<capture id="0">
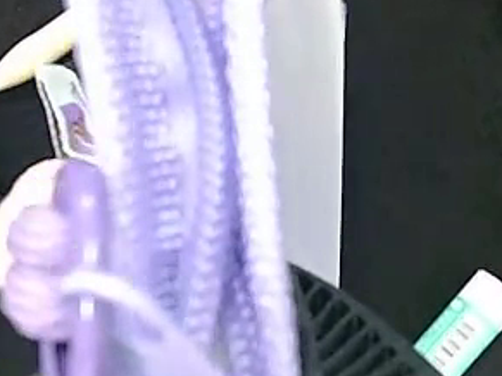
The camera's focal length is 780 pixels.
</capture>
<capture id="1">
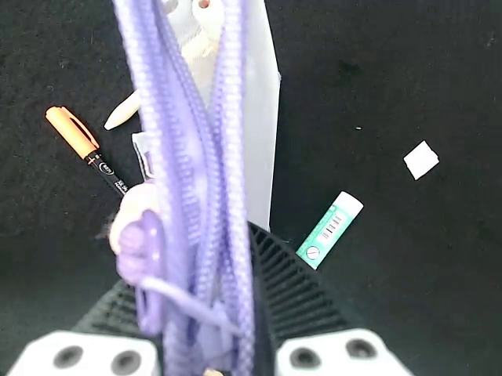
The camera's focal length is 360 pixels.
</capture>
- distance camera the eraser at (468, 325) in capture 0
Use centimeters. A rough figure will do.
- 28 cm
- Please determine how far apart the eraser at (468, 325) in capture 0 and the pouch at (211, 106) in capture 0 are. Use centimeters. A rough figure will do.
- 20 cm
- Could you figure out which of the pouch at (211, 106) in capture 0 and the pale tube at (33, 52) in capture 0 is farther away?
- The pale tube
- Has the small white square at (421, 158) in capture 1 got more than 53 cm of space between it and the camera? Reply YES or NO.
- NO
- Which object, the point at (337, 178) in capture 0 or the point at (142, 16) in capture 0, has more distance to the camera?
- The point at (337, 178) in capture 0
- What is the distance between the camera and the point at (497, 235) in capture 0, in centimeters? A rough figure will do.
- 29 cm
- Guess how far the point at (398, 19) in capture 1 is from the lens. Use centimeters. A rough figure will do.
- 27 cm
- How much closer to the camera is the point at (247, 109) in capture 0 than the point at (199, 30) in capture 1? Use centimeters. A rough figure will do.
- 15 cm
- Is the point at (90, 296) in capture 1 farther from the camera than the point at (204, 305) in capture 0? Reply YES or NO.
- YES
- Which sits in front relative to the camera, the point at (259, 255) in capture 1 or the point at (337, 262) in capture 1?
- The point at (259, 255) in capture 1
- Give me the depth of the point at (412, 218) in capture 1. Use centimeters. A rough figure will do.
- 29 cm
